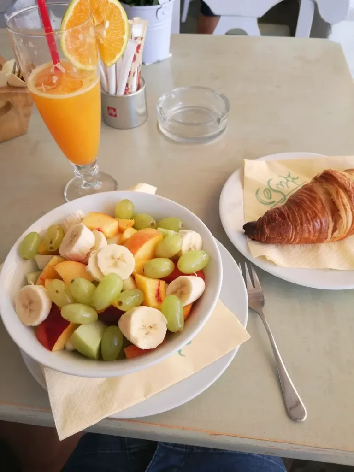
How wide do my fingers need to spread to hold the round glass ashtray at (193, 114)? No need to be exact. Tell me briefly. Close to 11 cm.
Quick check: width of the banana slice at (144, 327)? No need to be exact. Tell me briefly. About 4 cm across.
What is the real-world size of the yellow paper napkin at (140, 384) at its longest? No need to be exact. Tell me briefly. Probably 19 cm.
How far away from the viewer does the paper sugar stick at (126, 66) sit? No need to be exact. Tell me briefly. 70 cm from the camera.
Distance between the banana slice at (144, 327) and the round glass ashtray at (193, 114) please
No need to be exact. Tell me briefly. roughly 46 cm
